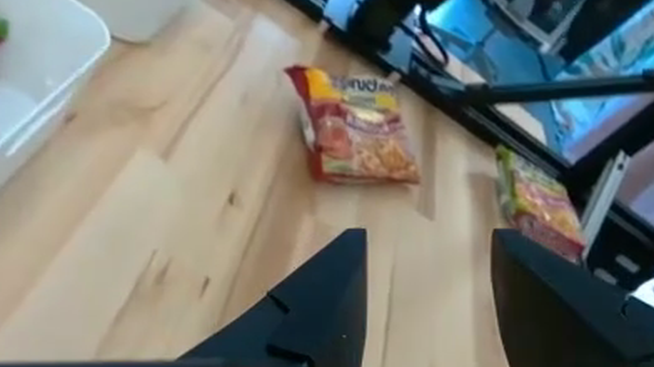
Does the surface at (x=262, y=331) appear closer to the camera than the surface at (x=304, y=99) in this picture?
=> yep
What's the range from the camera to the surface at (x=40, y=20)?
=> about 12.8 inches
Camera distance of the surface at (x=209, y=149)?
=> about 16.9 inches
